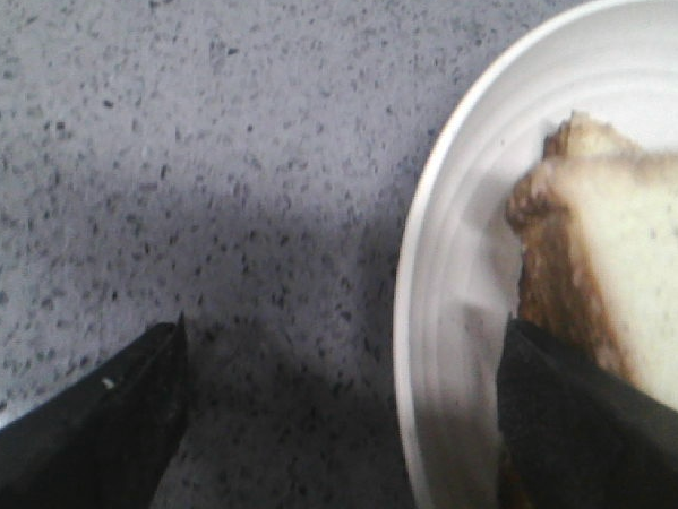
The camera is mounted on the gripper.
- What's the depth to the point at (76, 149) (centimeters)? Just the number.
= 13.0
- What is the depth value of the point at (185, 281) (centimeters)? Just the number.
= 13.1
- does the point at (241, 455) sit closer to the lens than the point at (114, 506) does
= No.
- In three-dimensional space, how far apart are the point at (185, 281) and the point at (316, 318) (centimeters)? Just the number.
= 3.3
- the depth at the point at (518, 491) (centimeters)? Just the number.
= 12.9
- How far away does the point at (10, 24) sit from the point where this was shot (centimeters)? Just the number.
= 13.1
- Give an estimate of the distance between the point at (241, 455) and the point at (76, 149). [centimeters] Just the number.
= 8.0
